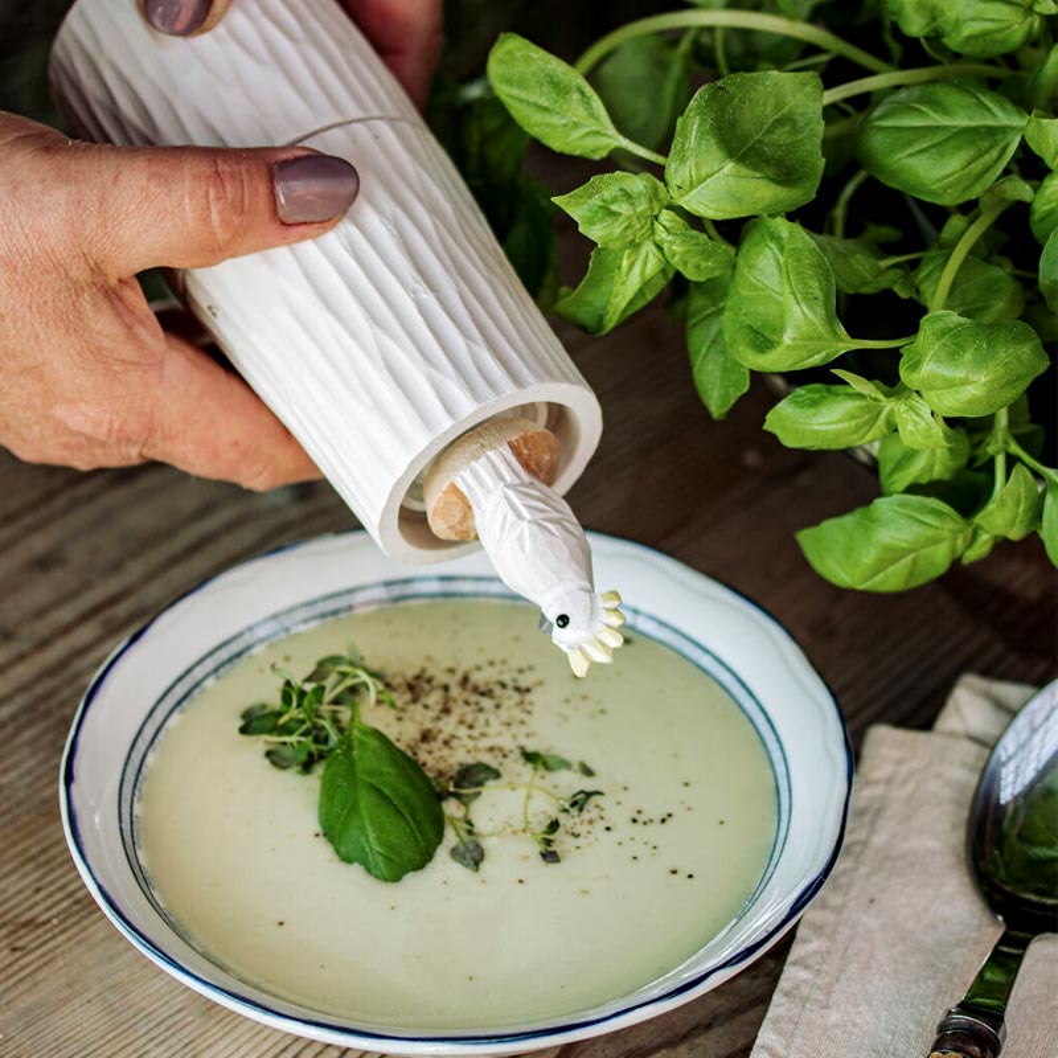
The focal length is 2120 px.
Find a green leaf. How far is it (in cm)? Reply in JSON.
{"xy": [888, 544], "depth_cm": 55.6}
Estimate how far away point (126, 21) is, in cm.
56.5
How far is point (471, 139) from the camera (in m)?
0.651
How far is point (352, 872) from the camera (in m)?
0.553
